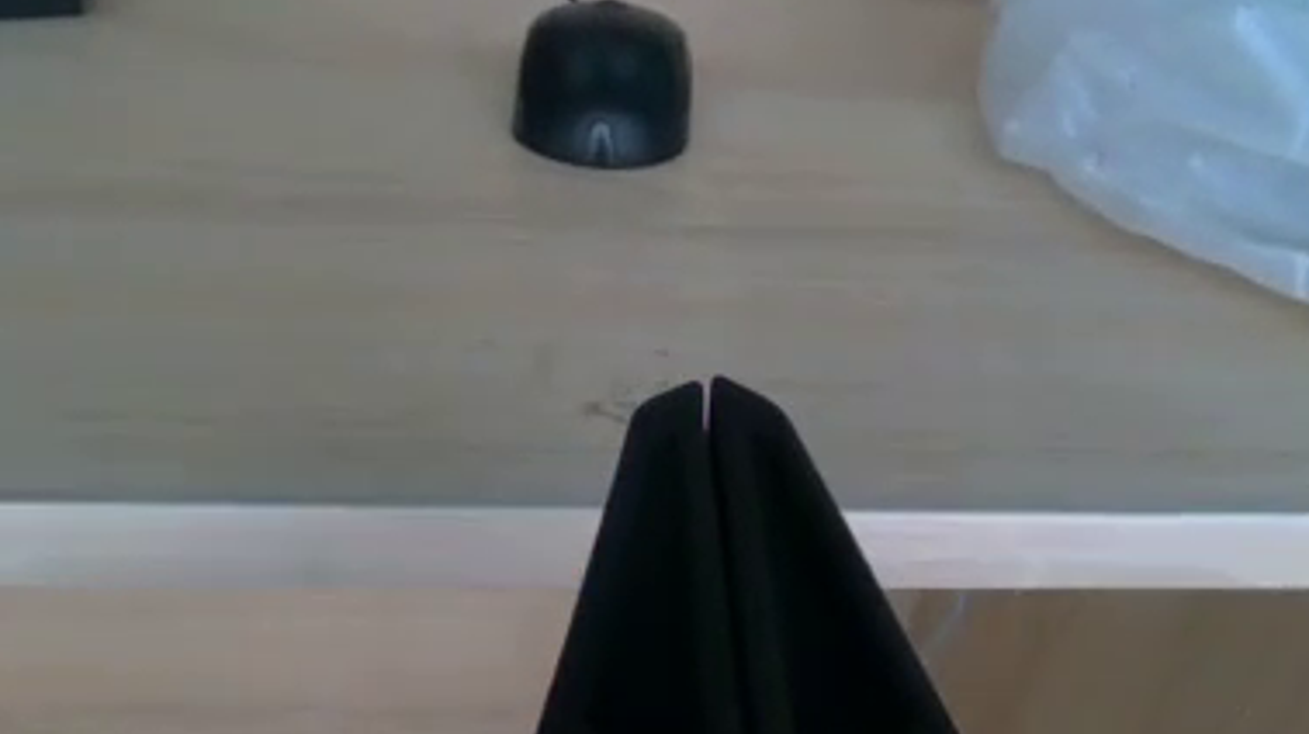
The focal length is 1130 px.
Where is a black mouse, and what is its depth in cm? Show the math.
Location: (600, 115)
Edges: (521, 84), (690, 84)
Apparent size = 690 - 521 = 169 px
Real size ≈ 5.0 cm
Distance from the camera = focal length × real size / apparent size = 1130 × 5.0 / 169 = 33.4 cm
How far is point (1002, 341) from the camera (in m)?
0.268
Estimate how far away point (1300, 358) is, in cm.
27.0
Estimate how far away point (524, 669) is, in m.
0.906
